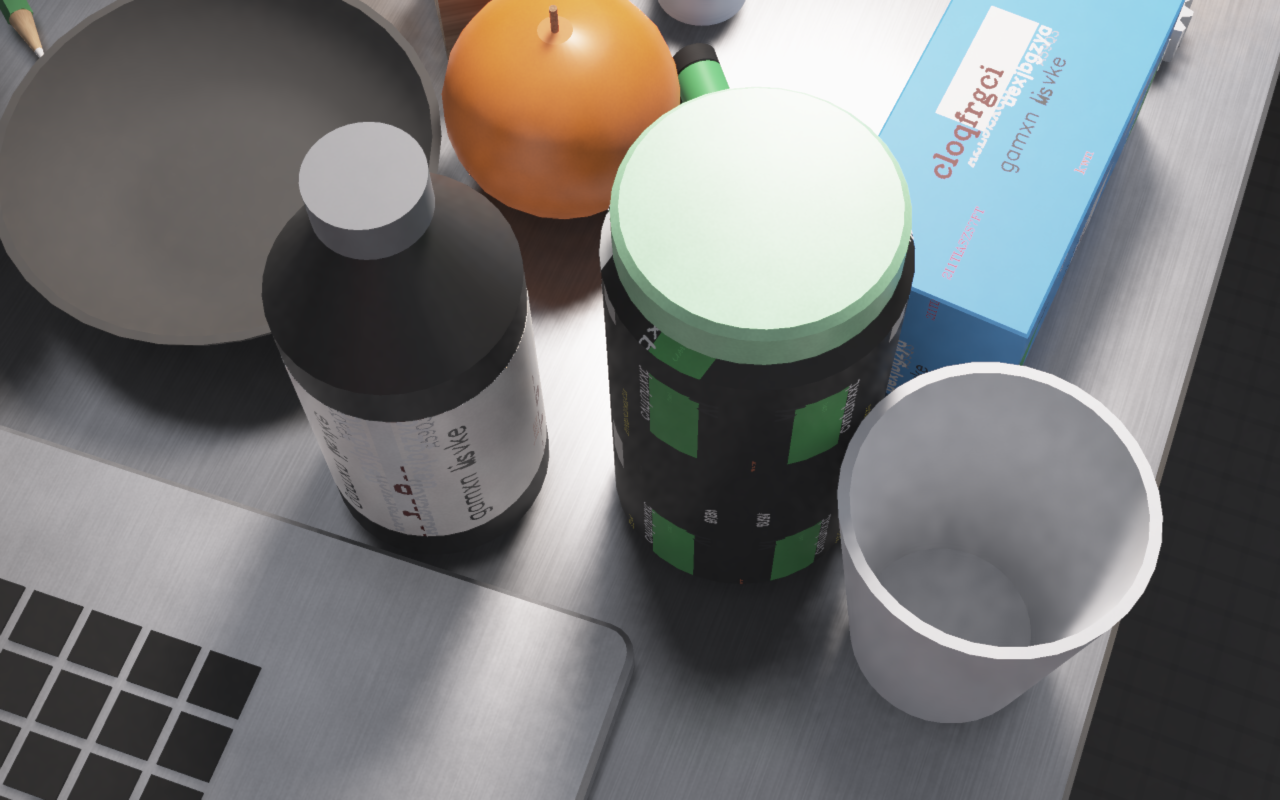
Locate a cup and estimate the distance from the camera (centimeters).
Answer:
[989, 535], 50.0 centimeters

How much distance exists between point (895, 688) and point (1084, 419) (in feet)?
0.308

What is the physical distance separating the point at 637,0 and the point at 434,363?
9.40 inches

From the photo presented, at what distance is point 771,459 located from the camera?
430 millimetres

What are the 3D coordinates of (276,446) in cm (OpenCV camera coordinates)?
(-11.4, 1.5, 53.6)

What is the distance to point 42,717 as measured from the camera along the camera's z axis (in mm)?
485

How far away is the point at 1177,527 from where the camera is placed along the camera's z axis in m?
1.405

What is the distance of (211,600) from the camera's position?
50.1cm

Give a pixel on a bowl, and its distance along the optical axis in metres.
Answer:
(188, 152), 0.582 metres

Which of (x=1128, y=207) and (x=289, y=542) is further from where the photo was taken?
(x=1128, y=207)

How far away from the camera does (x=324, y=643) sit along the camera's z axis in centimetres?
49.5

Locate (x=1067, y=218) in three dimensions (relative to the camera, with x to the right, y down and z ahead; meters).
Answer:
(0.123, -0.052, 0.493)

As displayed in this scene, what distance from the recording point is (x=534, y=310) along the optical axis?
55.7 centimetres

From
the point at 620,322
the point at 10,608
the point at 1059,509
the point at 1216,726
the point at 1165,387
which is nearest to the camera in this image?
the point at 620,322

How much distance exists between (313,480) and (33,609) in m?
0.089

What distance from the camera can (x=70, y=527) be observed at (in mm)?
512

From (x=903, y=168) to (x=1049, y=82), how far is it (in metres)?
0.055

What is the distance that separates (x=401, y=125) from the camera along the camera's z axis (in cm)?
56.9

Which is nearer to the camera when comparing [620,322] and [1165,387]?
[620,322]
